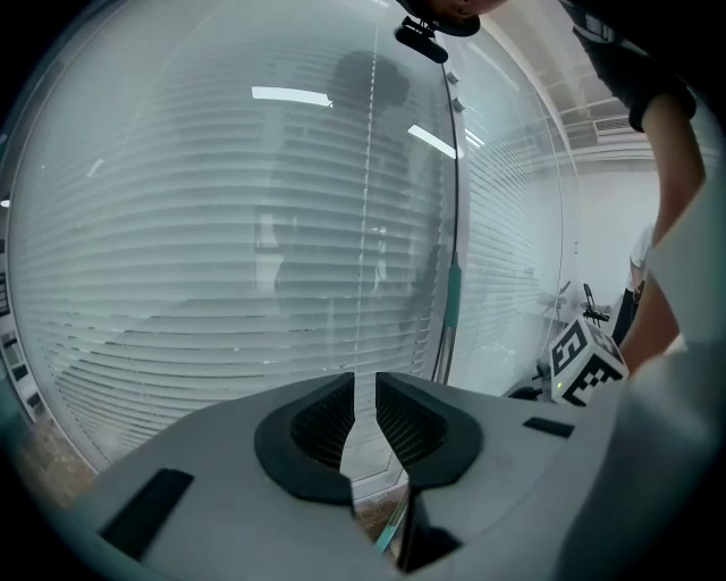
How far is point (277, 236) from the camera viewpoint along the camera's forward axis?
17.4cm

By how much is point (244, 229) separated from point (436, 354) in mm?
361

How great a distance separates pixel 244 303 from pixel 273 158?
0.17 metres

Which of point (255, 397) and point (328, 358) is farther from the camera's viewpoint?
point (328, 358)

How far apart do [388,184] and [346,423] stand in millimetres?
262

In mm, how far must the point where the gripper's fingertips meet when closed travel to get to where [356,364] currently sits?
149

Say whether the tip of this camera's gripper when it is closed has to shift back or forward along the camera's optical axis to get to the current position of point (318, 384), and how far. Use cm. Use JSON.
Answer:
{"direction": "back", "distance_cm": 2.0}

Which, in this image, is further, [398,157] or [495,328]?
[495,328]

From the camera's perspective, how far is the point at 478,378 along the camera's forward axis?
40.2cm

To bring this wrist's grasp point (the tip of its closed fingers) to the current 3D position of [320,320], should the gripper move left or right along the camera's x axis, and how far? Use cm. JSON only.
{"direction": "left", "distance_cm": 6.3}

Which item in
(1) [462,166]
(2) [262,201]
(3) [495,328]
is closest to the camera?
(2) [262,201]

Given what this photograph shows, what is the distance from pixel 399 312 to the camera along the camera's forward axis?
25.5cm

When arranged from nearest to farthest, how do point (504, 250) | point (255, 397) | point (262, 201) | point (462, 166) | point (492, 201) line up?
point (255, 397)
point (262, 201)
point (462, 166)
point (492, 201)
point (504, 250)

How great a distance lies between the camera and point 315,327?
8.31 inches

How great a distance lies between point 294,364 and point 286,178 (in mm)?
231

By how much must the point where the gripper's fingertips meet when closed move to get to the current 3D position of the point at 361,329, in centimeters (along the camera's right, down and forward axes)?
(-1.2, 0.3, 12.6)

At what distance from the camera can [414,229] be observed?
0.24m

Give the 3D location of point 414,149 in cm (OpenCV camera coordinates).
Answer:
(7.7, -21.4, 21.2)

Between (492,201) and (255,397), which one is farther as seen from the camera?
(492,201)

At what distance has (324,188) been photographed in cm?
18.2

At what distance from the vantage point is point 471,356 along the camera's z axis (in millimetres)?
356

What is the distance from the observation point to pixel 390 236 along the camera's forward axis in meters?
0.23

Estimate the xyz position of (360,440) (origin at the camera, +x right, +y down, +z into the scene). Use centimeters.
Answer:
(-0.8, 31.9, 29.0)

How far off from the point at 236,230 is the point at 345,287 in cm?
14.4

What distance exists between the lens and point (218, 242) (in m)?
0.15

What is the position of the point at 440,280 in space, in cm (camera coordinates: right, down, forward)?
(12.9, -1.4, 27.3)

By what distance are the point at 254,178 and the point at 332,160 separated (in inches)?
3.70
